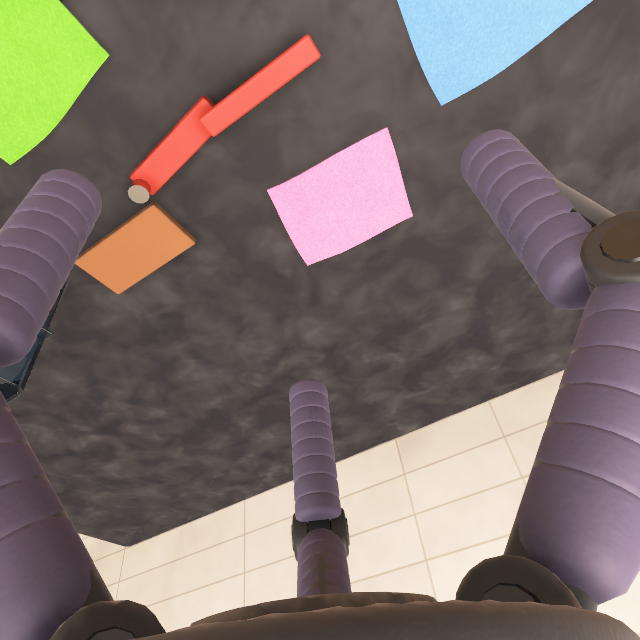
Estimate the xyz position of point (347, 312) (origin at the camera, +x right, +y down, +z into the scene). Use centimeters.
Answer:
(3.0, -0.8, 50.4)

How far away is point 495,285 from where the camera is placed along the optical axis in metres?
0.500

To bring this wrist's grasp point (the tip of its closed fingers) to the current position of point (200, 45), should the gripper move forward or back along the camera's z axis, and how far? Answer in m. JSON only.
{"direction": "forward", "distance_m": 0.180}

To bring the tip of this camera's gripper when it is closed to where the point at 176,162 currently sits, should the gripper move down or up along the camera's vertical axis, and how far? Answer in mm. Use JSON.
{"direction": "up", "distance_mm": 107}

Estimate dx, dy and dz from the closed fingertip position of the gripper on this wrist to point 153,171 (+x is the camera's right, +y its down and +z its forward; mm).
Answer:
(-123, -101, 230)

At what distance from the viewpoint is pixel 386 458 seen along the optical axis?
131.4 centimetres

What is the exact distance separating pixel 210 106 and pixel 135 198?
9.4cm

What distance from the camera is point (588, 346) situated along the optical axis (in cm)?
6.5

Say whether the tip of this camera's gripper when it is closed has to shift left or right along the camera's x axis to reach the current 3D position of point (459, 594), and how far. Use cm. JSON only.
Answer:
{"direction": "right", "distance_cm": 2.4}

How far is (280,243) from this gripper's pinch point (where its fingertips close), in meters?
0.308

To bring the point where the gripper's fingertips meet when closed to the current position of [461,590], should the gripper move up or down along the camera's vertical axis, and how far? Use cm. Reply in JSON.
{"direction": "down", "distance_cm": 4.7}

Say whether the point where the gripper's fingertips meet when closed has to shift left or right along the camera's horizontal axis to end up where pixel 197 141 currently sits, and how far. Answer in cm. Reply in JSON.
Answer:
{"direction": "left", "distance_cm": 8.5}

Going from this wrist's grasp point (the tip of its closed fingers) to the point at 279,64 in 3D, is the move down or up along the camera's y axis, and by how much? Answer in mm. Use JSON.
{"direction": "up", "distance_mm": 154}

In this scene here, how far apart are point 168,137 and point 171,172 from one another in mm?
28

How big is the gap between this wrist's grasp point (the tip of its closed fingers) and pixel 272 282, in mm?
337

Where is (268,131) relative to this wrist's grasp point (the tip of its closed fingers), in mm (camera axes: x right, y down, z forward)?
(-32, -131, 225)

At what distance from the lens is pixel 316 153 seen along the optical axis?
1.218 feet

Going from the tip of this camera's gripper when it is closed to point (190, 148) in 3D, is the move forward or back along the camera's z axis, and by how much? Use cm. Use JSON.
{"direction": "forward", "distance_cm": 22.0}

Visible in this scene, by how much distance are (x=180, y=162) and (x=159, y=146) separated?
18 mm

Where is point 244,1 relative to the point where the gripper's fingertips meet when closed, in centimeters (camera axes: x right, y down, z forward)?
(-4.1, -18.9, 16.5)
